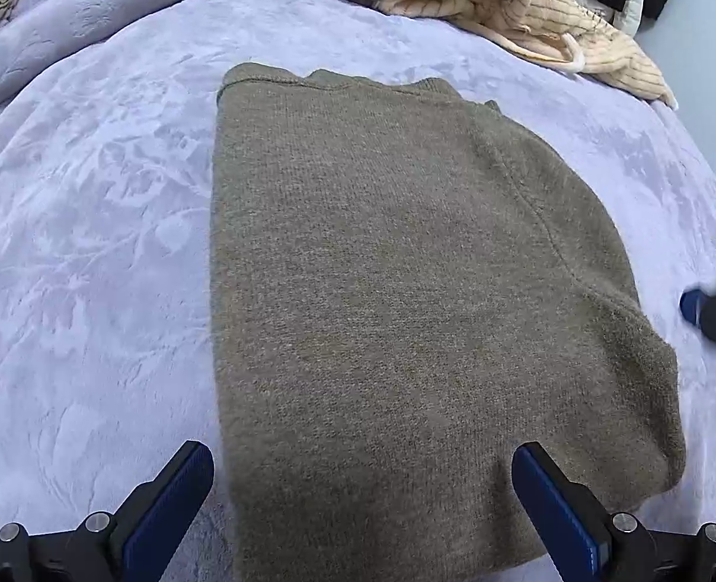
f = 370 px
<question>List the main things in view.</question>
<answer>Folded sweater, plush blanket, striped cream fabric, gripper fingers</answer>
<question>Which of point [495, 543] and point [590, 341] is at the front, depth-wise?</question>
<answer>point [495, 543]</answer>
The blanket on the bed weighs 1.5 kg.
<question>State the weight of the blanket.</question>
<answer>1.5 kg</answer>
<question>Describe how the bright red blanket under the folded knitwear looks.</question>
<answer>The blanket is not red; it is pale lavender with a soft, plush surface.</answer>
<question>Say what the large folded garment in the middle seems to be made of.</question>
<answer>It seems to be made of a soft knitted yarn, perhaps wool or a wool blend.</answer>
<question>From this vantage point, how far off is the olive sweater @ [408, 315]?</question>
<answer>~12.9 centimetres</answer>
